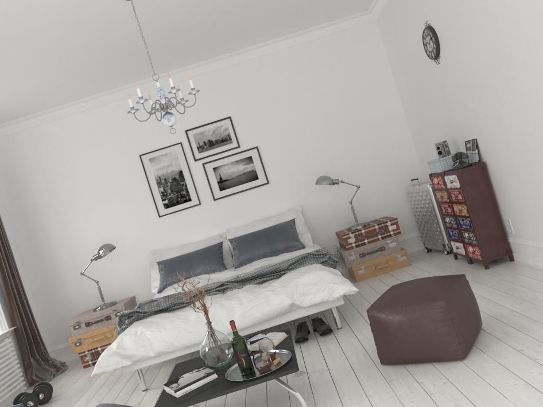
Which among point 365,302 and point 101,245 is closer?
point 365,302

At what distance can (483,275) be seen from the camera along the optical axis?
4.43m

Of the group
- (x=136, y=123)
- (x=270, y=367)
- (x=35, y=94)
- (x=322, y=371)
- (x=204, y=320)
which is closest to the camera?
(x=270, y=367)

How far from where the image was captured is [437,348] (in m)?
2.90

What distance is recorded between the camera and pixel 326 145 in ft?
20.9

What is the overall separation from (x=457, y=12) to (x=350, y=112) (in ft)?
7.32

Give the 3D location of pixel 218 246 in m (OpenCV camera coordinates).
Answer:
(-0.62, 0.50, 5.92)

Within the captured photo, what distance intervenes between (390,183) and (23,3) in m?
4.43

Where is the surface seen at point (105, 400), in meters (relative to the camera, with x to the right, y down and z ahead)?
(-1.37, 1.64, 4.21)

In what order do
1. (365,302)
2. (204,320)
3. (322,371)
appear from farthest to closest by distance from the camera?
1. (365,302)
2. (204,320)
3. (322,371)

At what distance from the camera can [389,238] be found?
5661 millimetres

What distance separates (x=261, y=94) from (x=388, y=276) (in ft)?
8.82

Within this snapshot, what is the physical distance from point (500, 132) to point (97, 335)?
454 centimetres

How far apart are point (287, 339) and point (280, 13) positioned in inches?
142

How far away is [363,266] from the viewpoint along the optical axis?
566 cm

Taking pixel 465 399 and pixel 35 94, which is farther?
pixel 35 94

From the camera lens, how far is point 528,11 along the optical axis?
331cm

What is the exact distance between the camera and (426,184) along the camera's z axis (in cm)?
562

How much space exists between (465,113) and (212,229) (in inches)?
127

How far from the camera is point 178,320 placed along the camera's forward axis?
4.08m

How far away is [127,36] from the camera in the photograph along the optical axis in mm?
4739

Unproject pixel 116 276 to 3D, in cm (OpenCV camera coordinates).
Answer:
(-192, 91, 632)

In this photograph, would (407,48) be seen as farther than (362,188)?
No
